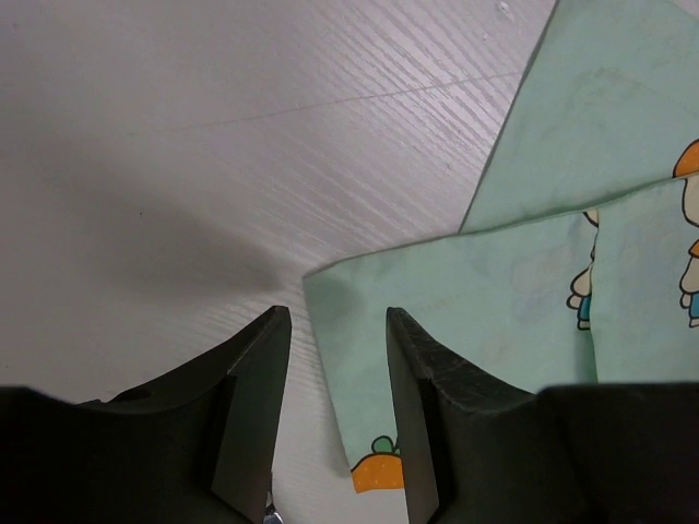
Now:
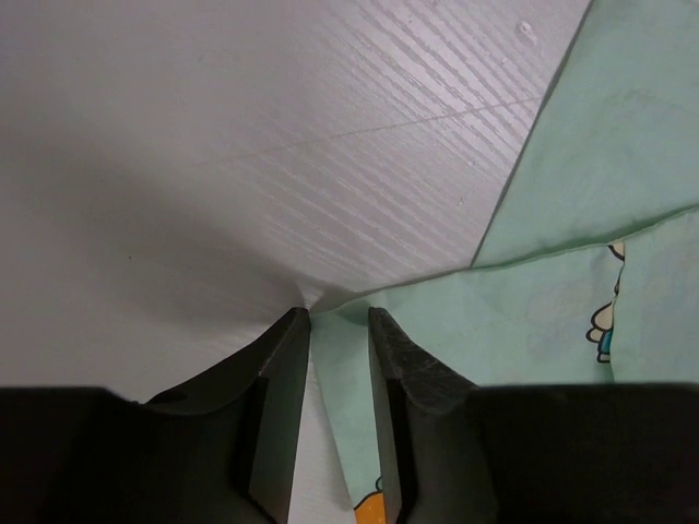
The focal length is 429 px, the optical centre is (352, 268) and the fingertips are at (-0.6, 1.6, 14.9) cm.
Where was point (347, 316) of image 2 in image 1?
[341, 277]
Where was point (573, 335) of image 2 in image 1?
[555, 302]
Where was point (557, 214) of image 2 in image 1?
[537, 182]
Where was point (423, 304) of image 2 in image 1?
[414, 267]
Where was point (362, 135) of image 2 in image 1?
[356, 102]
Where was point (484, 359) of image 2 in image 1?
[473, 325]
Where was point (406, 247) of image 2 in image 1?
[398, 210]
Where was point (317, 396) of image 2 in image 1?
[314, 358]
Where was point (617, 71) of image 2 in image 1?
[588, 50]
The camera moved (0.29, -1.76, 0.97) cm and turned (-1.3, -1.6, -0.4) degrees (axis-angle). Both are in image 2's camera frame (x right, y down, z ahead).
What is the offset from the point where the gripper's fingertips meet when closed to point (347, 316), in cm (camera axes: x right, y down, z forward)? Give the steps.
In image 1: (341, 277)
Lens distortion: small
Corrected for the turn = (341, 277) rotated by (1.3, 1.6, 0.4) degrees = (353, 267)
Shift in y = 267 - 316 = -49 px
Pixels from centre = 267 - 268 = -1 px
Depth = (focal length × move down - pixels from centre × move ahead) / shift = (429 × (-1.76) - (-1) × 0.97) / (-49) = (-755.04 - (-0.97)) / (-49) = -754.07 / (-49) = 15.4 cm
Right of the camera = (x - centre x) × depth / focal length = (347 - 352) × 15.4 / 429 = -0.2 cm
Down from the camera = (y - centre y) × depth / focal length = (316 - 268) × 15.4 / 429 = 1.7 cm
Offset = (right, down, depth) - fingertips = (-0.2, 1.7, 15.4) - (-0.6, 1.6, 14.9) = (0.4, 0.1, 0.5) cm
Is that point where the fingertips would close? yes
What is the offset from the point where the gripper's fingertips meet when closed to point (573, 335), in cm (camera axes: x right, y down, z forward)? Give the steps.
In image 1: (555, 302)
Lens distortion: small
Corrected for the turn = (555, 302) rotated by (1.3, 1.6, 0.4) degrees = (569, 294)
Shift in y = 294 - 335 = -41 px
Pixels from centre = 294 - 268 = 26 px
Depth = (focal length × move down - pixels from centre × move ahead) / shift = (429 × (-1.76) - 26 × 0.97) / (-41) = (-755.04 - 25.22) / (-41) = -780.26 / (-41) = 19.0 cm
Right of the camera = (x - centre x) × depth / focal length = (573 - 352) × 19.0 / 429 = 9.8 cm
Down from the camera = (y - centre y) × depth / focal length = (335 - 268) × 19.0 / 429 = 3.0 cm
Offset = (right, down, depth) - fingertips = (9.8, 3.0, 19.0) - (-0.6, 1.6, 14.9) = (10.4, 1.4, 4.1) cm
Is that point where the fingertips would close? no
